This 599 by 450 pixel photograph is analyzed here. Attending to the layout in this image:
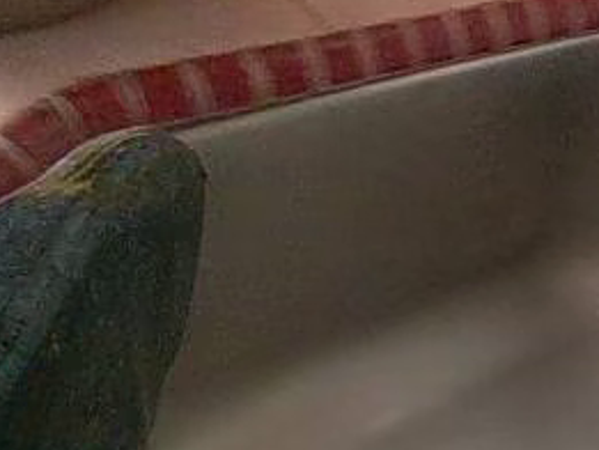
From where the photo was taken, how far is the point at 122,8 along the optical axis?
293 mm

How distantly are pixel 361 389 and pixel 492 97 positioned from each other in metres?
0.129

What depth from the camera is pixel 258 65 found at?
0.282 meters

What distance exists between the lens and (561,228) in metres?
0.394

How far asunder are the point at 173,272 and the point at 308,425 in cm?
28.1

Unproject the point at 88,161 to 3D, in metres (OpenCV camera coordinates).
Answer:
(-0.019, -0.006, 0.088)

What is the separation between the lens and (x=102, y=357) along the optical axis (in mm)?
76

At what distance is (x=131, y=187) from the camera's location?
8.5 centimetres

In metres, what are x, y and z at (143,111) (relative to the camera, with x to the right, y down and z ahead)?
(-0.043, -0.033, 0.266)

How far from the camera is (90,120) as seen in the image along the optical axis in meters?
0.258

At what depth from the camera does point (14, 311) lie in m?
0.068

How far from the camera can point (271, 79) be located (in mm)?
282

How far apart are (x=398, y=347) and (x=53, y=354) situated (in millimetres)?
320

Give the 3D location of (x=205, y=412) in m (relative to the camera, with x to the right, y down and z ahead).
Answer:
(-0.033, 0.068, 0.354)

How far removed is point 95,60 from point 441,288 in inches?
7.10

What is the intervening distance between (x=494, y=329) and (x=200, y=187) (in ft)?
1.027

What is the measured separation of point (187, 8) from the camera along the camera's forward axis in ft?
0.981

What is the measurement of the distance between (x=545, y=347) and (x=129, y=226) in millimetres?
343
